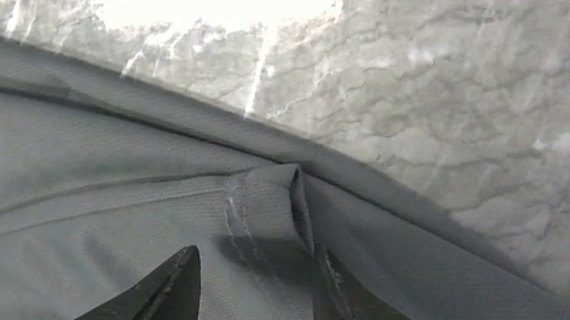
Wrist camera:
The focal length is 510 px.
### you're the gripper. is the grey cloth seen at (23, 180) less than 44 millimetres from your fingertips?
No.

